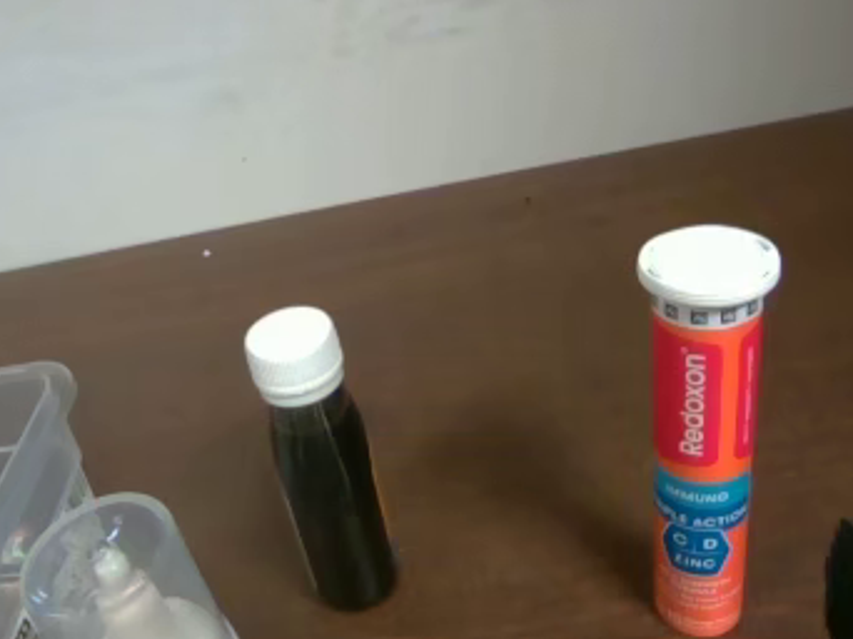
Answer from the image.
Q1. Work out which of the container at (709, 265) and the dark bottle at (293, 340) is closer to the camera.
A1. It looks like the container is nearer.

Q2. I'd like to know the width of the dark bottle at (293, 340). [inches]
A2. Just about 1.3 inches.

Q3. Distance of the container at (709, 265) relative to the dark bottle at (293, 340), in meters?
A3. Looks like 0.124 meters.

